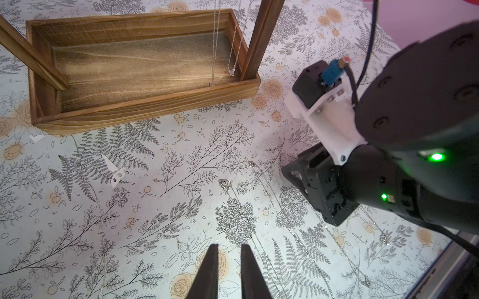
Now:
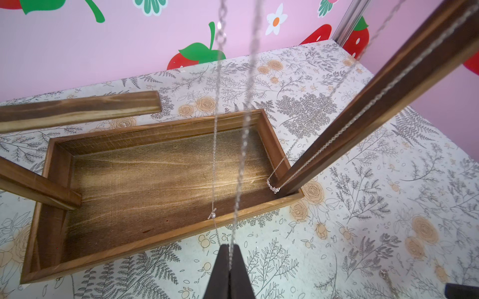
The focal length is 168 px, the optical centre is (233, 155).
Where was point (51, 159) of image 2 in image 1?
[32, 37]
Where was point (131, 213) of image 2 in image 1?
[114, 95]
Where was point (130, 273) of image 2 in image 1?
[120, 136]
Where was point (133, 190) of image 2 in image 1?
[114, 79]
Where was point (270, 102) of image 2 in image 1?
[243, 10]
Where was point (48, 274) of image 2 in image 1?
[53, 119]
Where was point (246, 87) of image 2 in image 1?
out of view
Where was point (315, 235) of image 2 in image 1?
[270, 119]
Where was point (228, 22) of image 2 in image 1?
out of view
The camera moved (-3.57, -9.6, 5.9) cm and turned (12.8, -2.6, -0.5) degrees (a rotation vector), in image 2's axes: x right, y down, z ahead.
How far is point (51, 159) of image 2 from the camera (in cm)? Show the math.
In image 1: (32, 37)
Lens distortion: small, but non-square pixels can throw off triangulation
Estimated depth ≈ 19.7 cm
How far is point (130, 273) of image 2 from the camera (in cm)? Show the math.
In image 1: (120, 136)
Lens distortion: small, but non-square pixels can throw off triangulation
Estimated depth ≈ 18.9 cm
